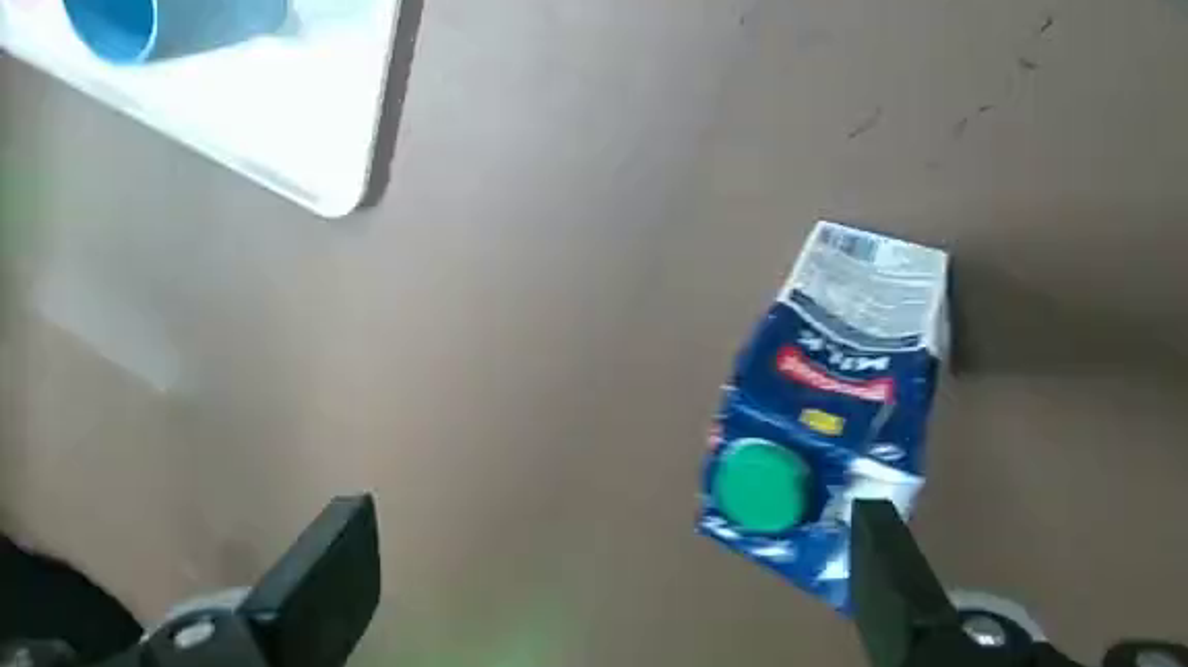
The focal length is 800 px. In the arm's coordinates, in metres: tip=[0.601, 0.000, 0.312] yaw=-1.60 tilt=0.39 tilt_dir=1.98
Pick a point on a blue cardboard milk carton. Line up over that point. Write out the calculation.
Blue cardboard milk carton: at (819, 430)
Spot straight below the gripper: (849, 178)
Gap right in the image ≈ 0.019 m (as if seen from straight overhead; perspective puts the point's pixel left of the landing spot)
Gap up in the image ≈ -0.047 m
Image right, in the arm's axes = (cos(yaw), sin(yaw)) = (cos(-1.60), sin(-1.60)) = (-0.029, -1.000)
Image up, in the arm's axes = (-sin(yaw), cos(yaw)) = (1.000, -0.029)
Move = gap right × image right + gap up × image up = 0.019 × (-0.029, -1.000) + (-0.047) × (1.000, -0.029) = (-0.048, -0.018) m
Goal = tip + move = (0.601, 0.000) + (-0.048, -0.018) = (0.553, -0.018) m
Length of the move = √((-0.048)² + (-0.018)²) = 0.051 m
Lined up before moving (within 0.02 m)? 0.051 ≥ 0.02, so no
